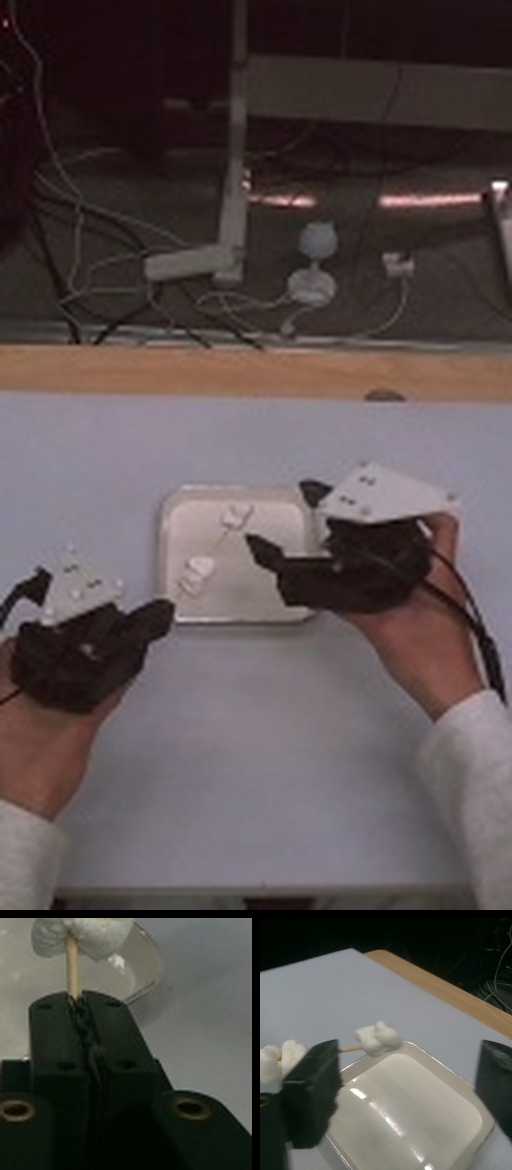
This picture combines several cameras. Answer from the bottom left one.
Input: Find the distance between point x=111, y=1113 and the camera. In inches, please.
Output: That's 3.2 inches.
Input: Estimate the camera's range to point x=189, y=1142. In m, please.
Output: The depth is 0.068 metres.
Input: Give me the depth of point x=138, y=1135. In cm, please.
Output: It's 8.1 centimetres away.
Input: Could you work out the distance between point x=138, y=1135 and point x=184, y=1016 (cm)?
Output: I'd say 18.5 centimetres.
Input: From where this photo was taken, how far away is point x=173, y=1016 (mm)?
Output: Maybe 259 millimetres.
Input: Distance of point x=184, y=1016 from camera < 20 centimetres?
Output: no
